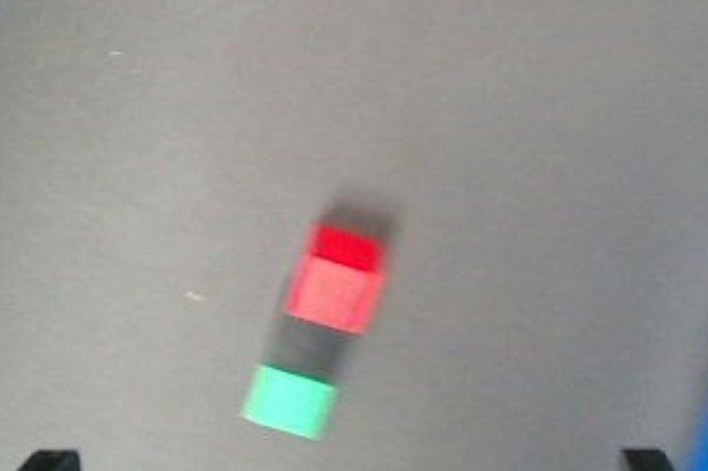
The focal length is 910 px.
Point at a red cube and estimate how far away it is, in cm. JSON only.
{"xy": [342, 269], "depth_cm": 45.9}
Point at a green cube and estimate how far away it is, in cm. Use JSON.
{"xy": [288, 403], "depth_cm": 49.5}
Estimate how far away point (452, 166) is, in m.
0.461
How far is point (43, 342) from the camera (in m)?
0.488
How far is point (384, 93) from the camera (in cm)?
44.7
